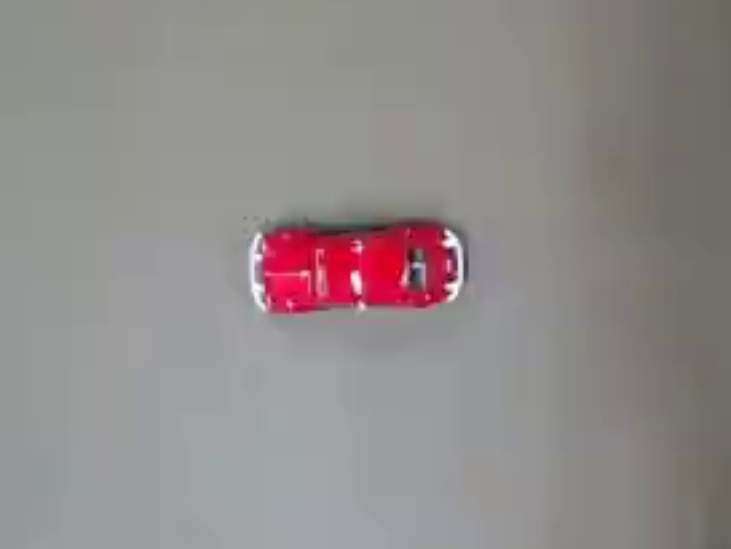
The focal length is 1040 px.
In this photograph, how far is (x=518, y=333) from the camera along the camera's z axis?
588 mm

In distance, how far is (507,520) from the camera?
596 millimetres

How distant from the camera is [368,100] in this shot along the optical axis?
1.935 ft

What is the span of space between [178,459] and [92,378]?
2.64 inches

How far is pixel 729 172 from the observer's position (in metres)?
0.566

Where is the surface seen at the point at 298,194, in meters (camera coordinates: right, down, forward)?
(-0.036, -0.044, 0.599)

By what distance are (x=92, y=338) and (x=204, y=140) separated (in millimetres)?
131

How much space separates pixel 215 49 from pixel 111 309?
158 mm

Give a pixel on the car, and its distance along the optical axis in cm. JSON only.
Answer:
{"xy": [354, 271], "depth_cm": 57.2}

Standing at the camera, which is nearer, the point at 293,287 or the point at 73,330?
the point at 293,287

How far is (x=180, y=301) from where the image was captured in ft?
2.006

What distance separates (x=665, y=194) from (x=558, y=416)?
0.461 ft

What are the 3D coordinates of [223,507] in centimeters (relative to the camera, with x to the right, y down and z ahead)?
(-8.2, 13.7, 61.7)

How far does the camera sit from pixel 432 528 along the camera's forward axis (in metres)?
0.602

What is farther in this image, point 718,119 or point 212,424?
point 212,424

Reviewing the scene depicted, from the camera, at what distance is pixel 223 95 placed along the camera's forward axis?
0.600m

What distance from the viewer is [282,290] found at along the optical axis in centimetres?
58.1

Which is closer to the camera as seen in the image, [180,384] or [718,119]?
[718,119]
